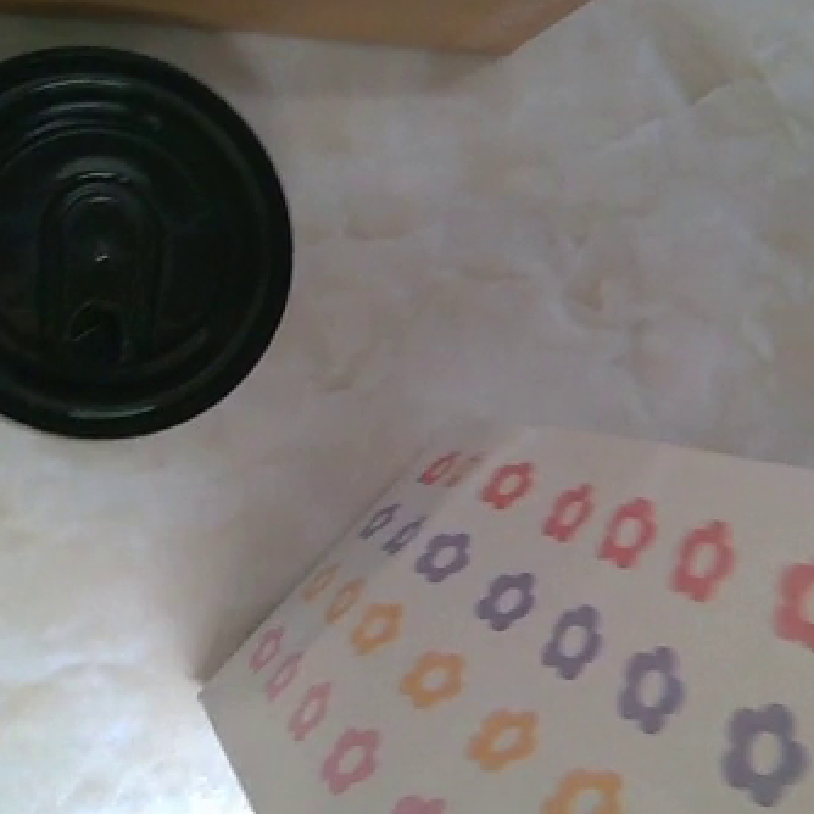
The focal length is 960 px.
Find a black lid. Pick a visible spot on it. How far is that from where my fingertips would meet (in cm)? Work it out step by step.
Where the fingertips would meet: pixel (413, 747), depth ≈ 9.4 cm
Black lid: pixel (93, 230), depth ≈ 23.6 cm
Forward = object depth - fingertip depth = 23.6 - 9.4 = 14.2 cm
Right of the fingertips ≈ -7.8 cm
Down from the fingertips ≈ -7.5 cm
Total distance = sqrt(forward^2 + right^2 + down^2) = sqrt(14.2^2 + (-7.8)^2 + (-7.5)^2) = 17.9 cm
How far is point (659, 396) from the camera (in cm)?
31.7
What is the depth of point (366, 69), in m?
0.276
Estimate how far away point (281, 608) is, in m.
0.276
